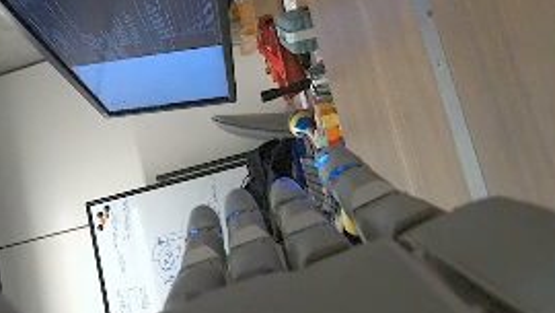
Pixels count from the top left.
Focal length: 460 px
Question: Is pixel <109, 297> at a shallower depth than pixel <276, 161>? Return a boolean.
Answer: false

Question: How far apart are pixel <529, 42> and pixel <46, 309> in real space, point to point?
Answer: I'd say 2.43 m.

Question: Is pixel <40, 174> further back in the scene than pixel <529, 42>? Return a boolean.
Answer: true

